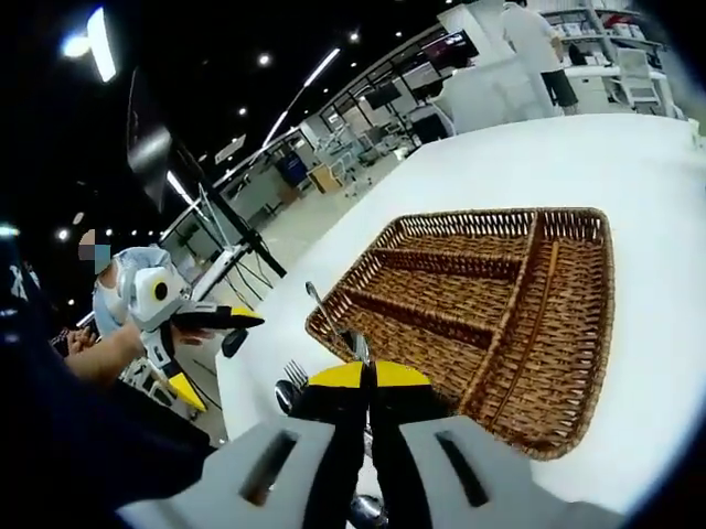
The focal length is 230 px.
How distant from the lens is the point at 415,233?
41.6 cm

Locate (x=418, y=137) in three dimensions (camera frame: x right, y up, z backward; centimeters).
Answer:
(93.9, 213.3, -369.4)

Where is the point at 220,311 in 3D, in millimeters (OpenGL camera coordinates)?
(-197, -74, -265)

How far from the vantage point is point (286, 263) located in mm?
3077

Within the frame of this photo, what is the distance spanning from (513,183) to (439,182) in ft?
0.73

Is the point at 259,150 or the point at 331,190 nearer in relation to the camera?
the point at 331,190

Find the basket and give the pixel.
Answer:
(530, 435)

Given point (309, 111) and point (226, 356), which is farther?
point (309, 111)

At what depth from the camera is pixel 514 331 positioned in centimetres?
18.6

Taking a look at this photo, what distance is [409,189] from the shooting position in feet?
2.13

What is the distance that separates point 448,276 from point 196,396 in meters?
0.33

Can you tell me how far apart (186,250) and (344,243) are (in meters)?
6.02

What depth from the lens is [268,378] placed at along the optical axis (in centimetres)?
34.8

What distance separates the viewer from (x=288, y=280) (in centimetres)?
64.0

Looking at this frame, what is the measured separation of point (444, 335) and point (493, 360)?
8.1 cm

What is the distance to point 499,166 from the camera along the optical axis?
18.18 inches

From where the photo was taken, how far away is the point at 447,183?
21.48 inches

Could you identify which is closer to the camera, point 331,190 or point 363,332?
point 363,332
